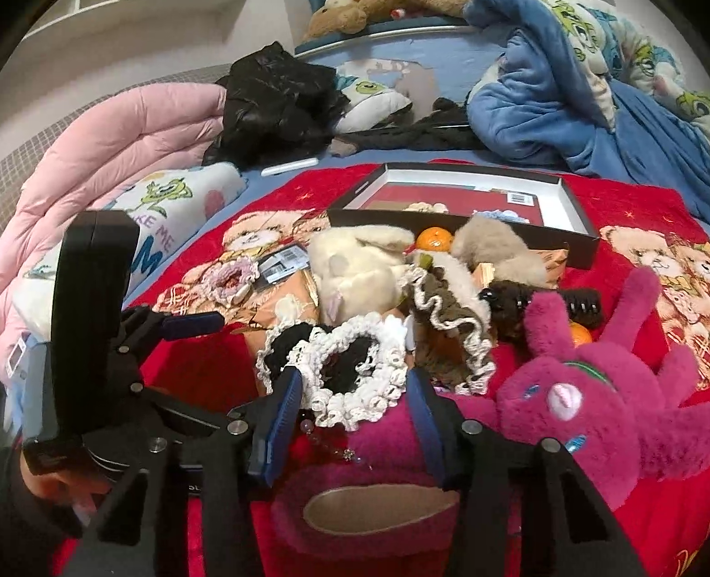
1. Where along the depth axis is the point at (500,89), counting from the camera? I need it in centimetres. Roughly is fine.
Roughly 49 centimetres.
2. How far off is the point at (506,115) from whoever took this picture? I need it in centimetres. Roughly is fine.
It's roughly 48 centimetres from the lens.
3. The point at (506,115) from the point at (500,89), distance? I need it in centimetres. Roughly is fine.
About 10 centimetres apart.
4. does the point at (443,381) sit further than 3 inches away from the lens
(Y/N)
Y
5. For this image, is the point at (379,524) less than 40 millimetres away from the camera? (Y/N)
N
